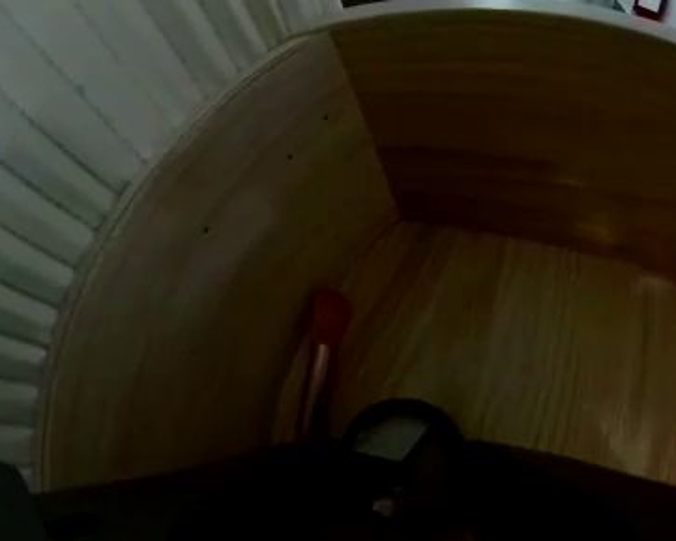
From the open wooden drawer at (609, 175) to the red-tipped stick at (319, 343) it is 13.7 cm.
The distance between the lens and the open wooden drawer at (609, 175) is 6.7 cm.
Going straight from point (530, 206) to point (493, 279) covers 3.8 cm.
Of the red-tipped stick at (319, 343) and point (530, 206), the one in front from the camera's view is point (530, 206).
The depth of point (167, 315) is 8.4 cm.
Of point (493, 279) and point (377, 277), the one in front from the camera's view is point (493, 279).
